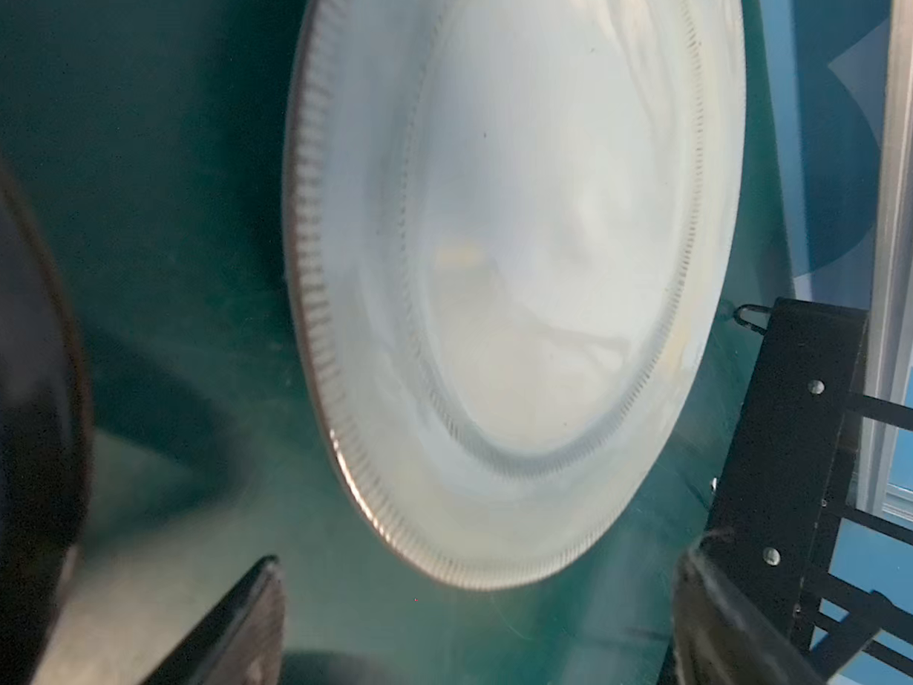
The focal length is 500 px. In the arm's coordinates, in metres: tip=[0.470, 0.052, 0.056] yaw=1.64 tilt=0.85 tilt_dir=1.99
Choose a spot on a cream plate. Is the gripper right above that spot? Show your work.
Cream plate: at (516, 133)
Where the gripper would land: (383, 511)
Offset right in the image ≈ 0.054 m
Offset up in the image ≈ 0.079 m
Image right, in the arm's axes = (cos(yaw), sin(yaw)) = (cos(1.64), sin(1.64)) = (-0.069, 0.998)
Image up, in the arm's axes = (-sin(yaw), cos(yaw)) = (-0.998, -0.069)
Move = offset right × image right + offset up × image up = 0.054 × (-0.069, 0.998) + 0.079 × (-0.998, -0.069) = (-0.083, 0.048) m
Goal = tip + move = (0.470, 0.052) + (-0.083, 0.048) = (0.387, 0.100) m
Length of the move = √((-0.083)² + 0.048²) = 0.096 m
Lined up (within 0.02 m)? 0.096 ≥ 0.02, so no
